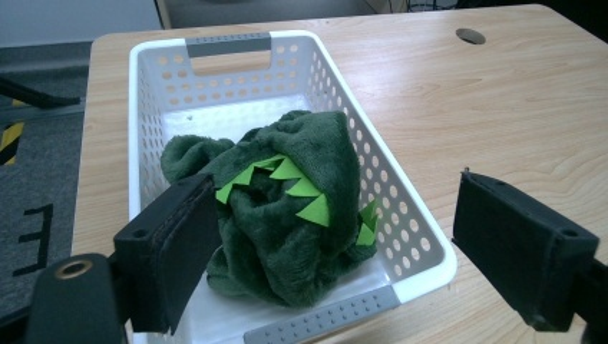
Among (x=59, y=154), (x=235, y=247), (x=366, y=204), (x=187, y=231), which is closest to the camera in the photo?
(x=187, y=231)

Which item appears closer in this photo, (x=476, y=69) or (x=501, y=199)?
(x=501, y=199)

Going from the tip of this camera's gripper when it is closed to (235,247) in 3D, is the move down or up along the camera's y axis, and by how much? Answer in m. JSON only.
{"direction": "down", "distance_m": 0.038}

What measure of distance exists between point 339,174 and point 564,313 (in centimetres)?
11.1

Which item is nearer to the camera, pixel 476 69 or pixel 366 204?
pixel 366 204

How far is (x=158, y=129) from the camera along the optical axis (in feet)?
0.914

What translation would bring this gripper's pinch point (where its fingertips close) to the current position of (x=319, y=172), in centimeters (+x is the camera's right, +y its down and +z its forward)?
(-0.2, -0.7, 5.3)

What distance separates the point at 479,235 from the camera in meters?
0.087

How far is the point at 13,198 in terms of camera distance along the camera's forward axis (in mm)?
878

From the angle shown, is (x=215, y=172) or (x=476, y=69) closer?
(x=215, y=172)

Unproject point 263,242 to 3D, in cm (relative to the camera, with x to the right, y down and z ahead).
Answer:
(-2.2, 3.9, 17.0)

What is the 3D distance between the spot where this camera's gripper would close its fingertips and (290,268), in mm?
67

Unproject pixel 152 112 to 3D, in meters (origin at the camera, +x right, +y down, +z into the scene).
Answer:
(-0.134, -0.053, 0.273)

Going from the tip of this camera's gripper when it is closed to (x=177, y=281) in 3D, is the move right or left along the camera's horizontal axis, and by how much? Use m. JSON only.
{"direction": "left", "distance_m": 0.039}

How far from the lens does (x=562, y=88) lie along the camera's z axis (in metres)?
0.435

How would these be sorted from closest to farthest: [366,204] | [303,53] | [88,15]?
[366,204] → [303,53] → [88,15]

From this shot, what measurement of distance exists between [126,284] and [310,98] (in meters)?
0.298

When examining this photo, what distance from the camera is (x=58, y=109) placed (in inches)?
42.59

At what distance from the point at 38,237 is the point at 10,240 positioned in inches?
2.48

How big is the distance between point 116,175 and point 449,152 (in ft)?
1.081

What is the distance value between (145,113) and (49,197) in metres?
0.899

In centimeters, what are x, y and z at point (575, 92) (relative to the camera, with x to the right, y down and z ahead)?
(38.0, -11.2, 43.2)

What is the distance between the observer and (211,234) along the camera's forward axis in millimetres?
92

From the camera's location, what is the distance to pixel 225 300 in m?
0.222

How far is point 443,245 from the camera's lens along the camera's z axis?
0.183 meters

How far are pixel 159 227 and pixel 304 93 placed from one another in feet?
0.997

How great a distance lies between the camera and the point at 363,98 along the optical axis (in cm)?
37.4
